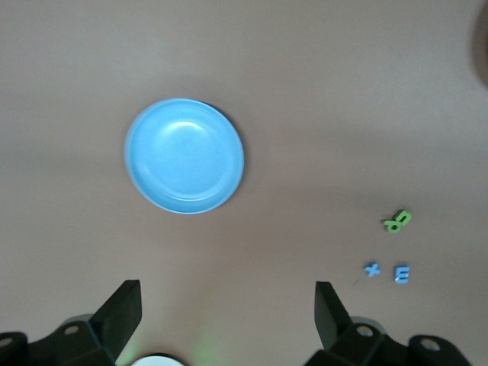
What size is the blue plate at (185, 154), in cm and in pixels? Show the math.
Physical size: about 20.2 cm
Opposite edges: (125, 156), (243, 156)
Apparent size = 243 - 125 = 118 px
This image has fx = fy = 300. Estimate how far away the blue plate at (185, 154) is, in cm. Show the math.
Distance from the camera = focal length * physical size / apparent size = 300 * 20.2 / 118 = 51.4 cm
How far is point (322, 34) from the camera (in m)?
0.46
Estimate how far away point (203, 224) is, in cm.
56.4
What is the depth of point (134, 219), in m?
0.56
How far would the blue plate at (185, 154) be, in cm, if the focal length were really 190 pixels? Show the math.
Distance from the camera = focal length * physical size / apparent size = 190 * 20.2 / 118 = 32.5 cm
